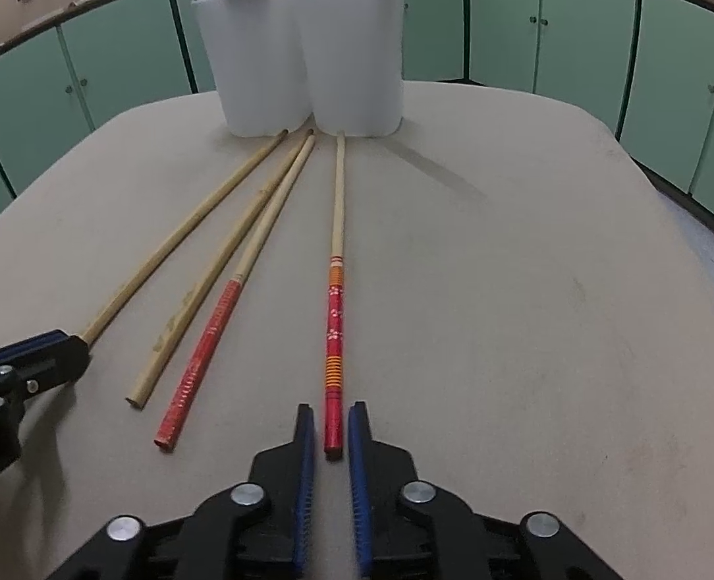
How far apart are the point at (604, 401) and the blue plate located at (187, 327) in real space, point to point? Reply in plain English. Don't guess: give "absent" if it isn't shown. absent
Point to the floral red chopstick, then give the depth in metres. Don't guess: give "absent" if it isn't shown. (335, 324), 0.148 m
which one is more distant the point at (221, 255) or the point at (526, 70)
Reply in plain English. Ranking the point at (221, 255) and the point at (526, 70) by depth, the farther comes out as the point at (526, 70).
